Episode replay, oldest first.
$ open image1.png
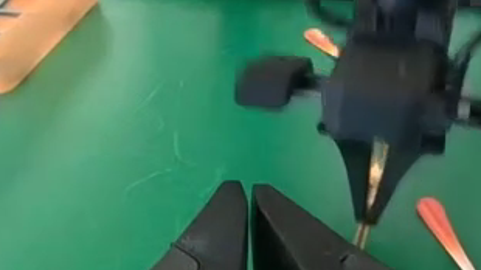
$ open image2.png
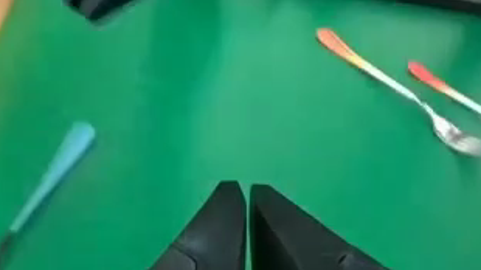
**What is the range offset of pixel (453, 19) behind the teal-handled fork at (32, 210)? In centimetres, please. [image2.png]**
28.9 centimetres.

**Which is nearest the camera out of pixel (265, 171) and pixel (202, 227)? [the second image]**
Pixel (202, 227).

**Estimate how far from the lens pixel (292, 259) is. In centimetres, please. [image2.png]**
7.3 centimetres.

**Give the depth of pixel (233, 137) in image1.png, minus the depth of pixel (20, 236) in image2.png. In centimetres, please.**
16.1 centimetres.

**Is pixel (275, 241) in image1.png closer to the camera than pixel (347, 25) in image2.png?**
Yes.

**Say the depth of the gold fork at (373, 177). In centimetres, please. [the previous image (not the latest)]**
33.8 centimetres.

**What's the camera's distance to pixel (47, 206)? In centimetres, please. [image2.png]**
29.9 centimetres.

